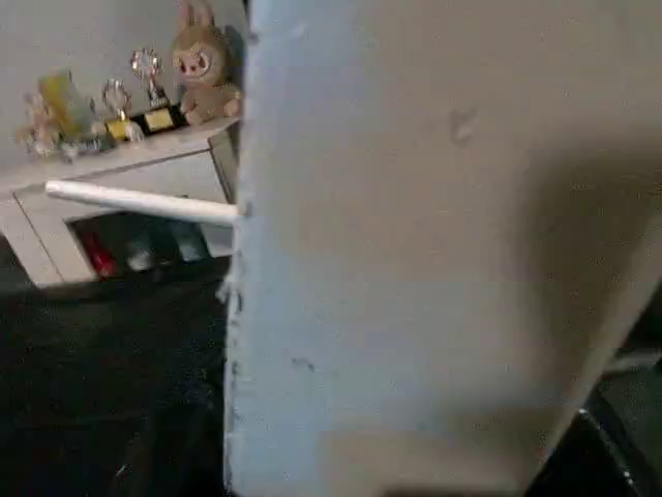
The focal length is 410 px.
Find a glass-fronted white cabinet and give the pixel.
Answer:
[159, 182]

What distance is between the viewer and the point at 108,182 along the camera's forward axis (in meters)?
0.576

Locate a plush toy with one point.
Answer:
[203, 72]
